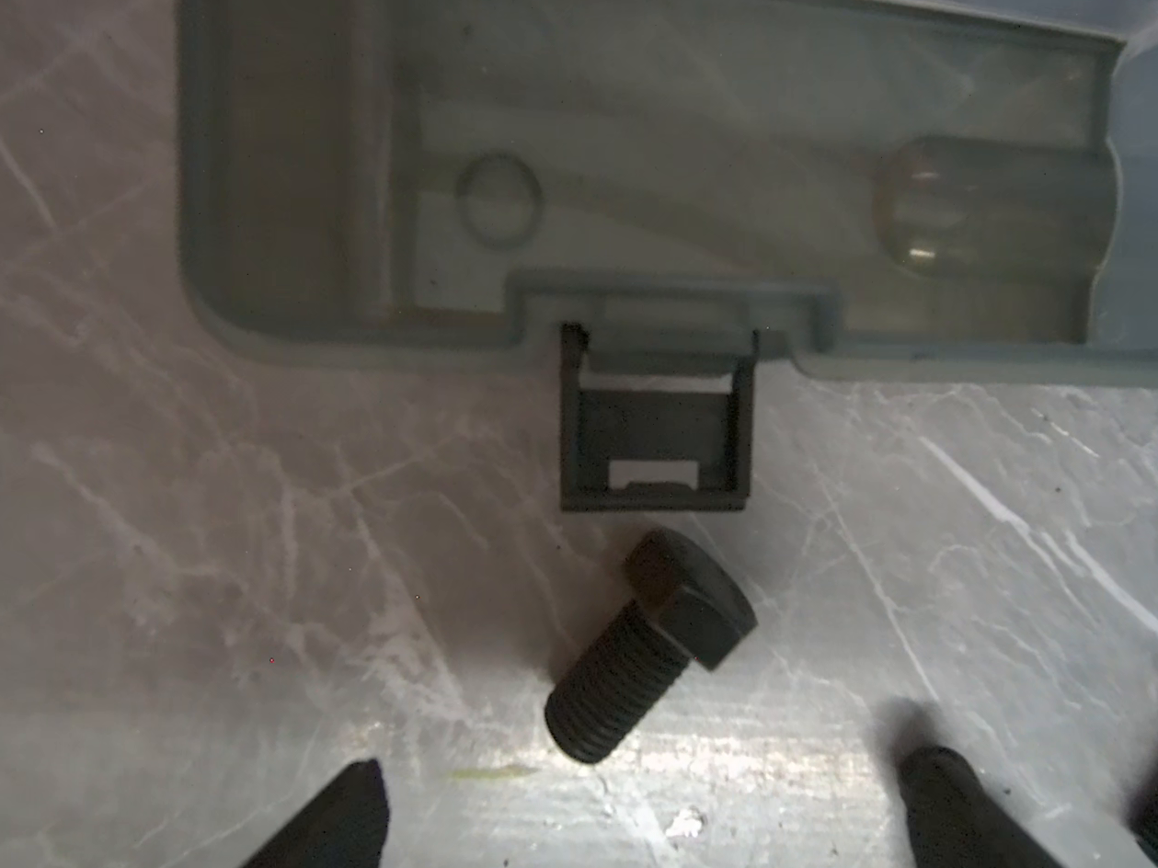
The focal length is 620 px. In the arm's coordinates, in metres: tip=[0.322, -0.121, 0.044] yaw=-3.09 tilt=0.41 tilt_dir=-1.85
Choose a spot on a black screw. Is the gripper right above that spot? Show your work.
Black screw: pixel (644, 645)
Where the gripper would land: (633, 735)
Offset right in the image ≈ 0.001 m
Offset up in the image ≈ 0.017 m
Image right, in the arm's axes = (cos(yaw), sin(yaw)) = (cos(-3.09), sin(-3.09)) = (-0.999, -0.052)
Image up, in the arm's axes = (-sin(yaw), cos(yaw)) = (0.052, -0.999)
Move = offset right × image right + offset up × image up = 0.001 × (-0.999, -0.052) + 0.017 × (0.052, -0.999) = (0.000, -0.017) m
New position = tip + move = (0.322, -0.121) + (0.000, -0.017) = (0.322, -0.138) m
Length of the move = √(0.000² + (-0.017)²) = 0.017 m
Lined up (within 0.02 m)? 0.017 < 0.02, so yes
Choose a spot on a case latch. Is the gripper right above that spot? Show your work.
Case latch: pixel (657, 439)
Where the gripper would land: (633, 735)
Offset right in the image ≈ 0.001 m
Offset up in the image ≈ 0.052 m
Image right, in the arm's axes = (cos(yaw), sin(yaw)) = (cos(-3.09), sin(-3.09)) = (-0.999, -0.052)
Image up, in the arm's axes = (-sin(yaw), cos(yaw)) = (0.052, -0.999)
Move = offset right × image right + offset up × image up = 0.001 × (-0.999, -0.052) + 0.052 × (0.052, -0.999) = (0.002, -0.052) m
New position = tip + move = (0.322, -0.121) + (0.002, -0.052) = (0.324, -0.173) m
Length of the move = √(0.002² + (-0.052)²) = 0.052 m
Lined up (within 0.02 m)? 0.052 ≥ 0.02, so no
